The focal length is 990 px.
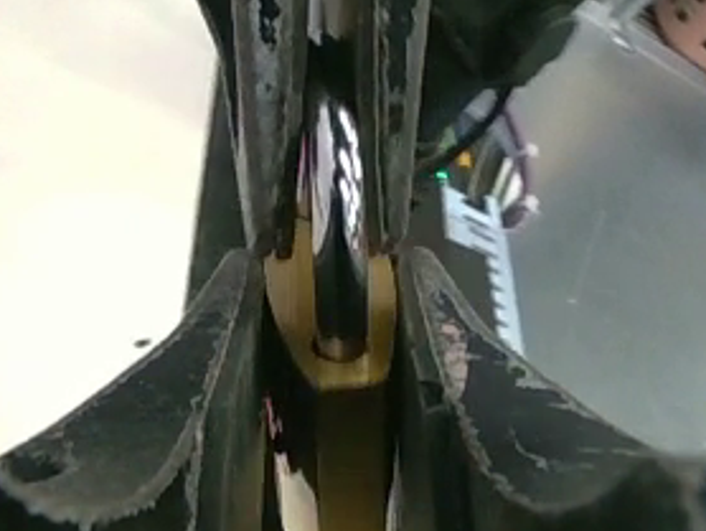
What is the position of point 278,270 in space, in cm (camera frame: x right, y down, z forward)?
(-0.9, 0.0, 12.1)

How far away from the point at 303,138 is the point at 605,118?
612 millimetres

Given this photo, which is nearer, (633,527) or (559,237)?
(633,527)

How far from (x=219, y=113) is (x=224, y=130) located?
0.034 ft

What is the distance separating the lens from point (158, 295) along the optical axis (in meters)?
0.37

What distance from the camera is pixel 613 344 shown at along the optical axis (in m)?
0.53

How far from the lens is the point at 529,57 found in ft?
1.38

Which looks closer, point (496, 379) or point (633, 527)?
point (633, 527)

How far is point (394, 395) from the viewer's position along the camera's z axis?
0.09 m

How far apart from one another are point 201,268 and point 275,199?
0.930 ft

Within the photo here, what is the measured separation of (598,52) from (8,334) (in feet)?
1.80

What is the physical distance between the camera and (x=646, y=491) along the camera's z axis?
0.113 feet

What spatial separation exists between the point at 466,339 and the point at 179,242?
300mm

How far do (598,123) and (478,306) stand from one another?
0.835 ft

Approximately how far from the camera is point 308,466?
125mm

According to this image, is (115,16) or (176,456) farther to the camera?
(115,16)

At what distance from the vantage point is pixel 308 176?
0.374 ft

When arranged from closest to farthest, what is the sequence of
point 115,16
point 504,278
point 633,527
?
point 633,527 < point 115,16 < point 504,278

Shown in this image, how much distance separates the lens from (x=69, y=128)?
390 mm

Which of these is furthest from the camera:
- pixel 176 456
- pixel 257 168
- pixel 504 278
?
pixel 504 278

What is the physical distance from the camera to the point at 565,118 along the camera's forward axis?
0.65m

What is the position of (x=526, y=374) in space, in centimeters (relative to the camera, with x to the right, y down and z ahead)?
(1.7, 1.0, 9.7)

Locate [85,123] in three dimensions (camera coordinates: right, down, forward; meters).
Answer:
(-0.109, -0.058, 0.398)
